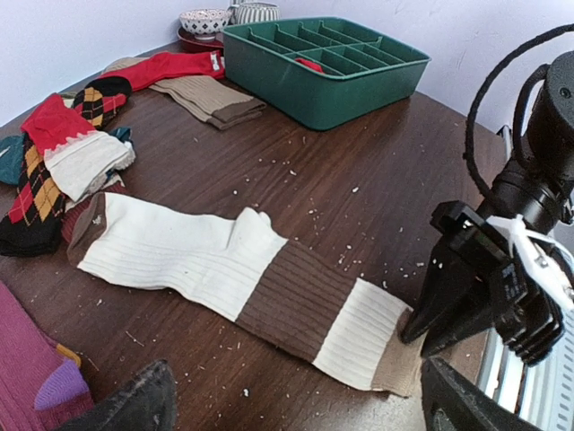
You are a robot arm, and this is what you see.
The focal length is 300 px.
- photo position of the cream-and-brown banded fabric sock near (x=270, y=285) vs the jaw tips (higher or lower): higher
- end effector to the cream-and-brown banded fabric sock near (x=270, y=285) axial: 123 millimetres
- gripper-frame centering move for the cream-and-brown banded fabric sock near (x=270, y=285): left by 22 millimetres, down by 51 millimetres
